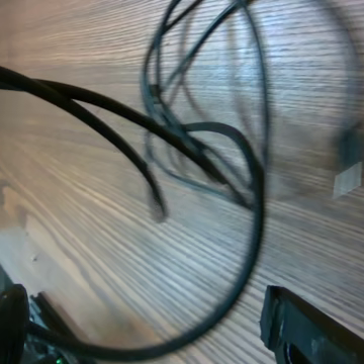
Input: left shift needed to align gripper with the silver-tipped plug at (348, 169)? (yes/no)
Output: No
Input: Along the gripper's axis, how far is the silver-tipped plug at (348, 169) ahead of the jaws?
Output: 8.2 cm
